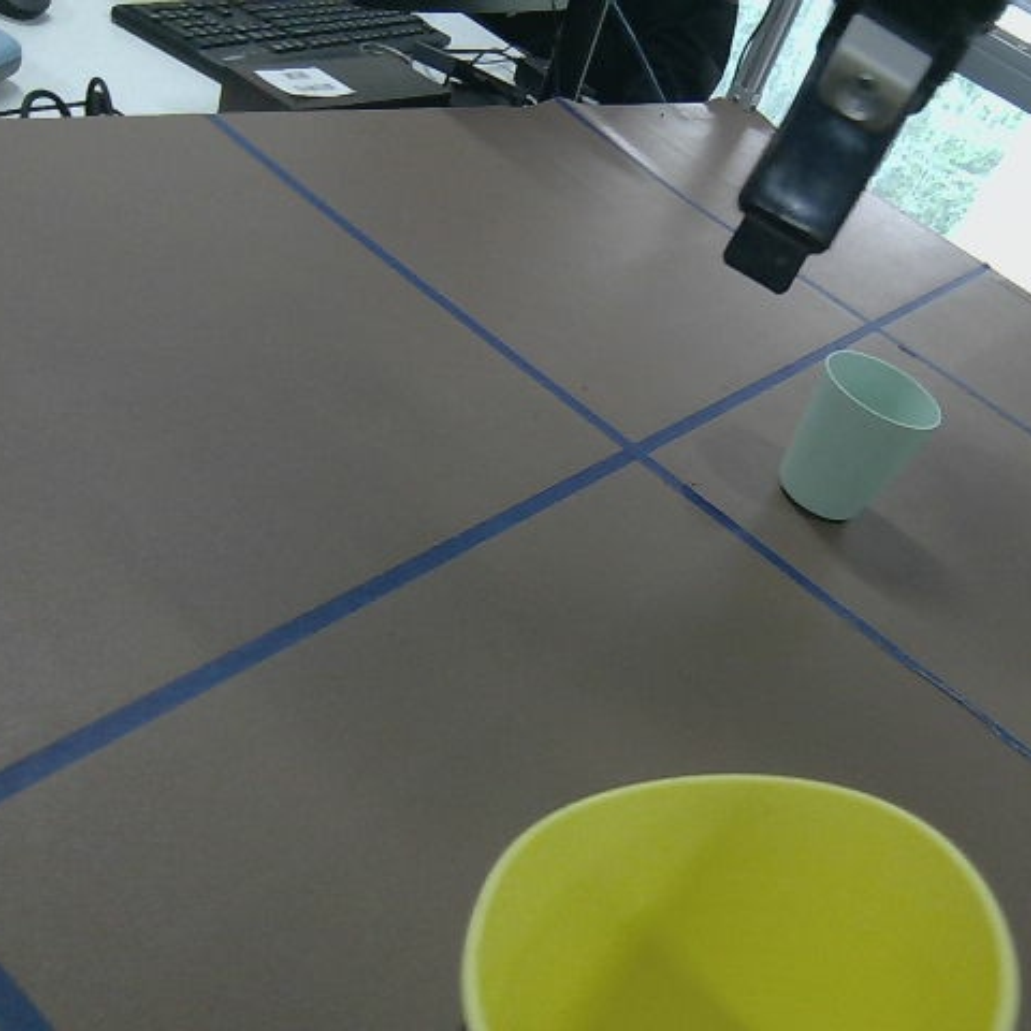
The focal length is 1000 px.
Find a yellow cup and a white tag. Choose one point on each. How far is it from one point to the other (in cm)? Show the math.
Yellow cup: pixel (739, 901), depth ≈ 18.7 cm
White tag: pixel (293, 80), depth ≈ 88.5 cm
Gap across the image ≈ 57.4 cm
Depth gap = 88.5 - 18.7 = 69.8 cm
Distance = √(gap across the image² + depth gap²) = √(57.4² + 69.8²) = 90.4 cm
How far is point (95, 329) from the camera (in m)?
0.484
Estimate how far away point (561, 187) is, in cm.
85.3
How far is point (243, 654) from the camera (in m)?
0.380
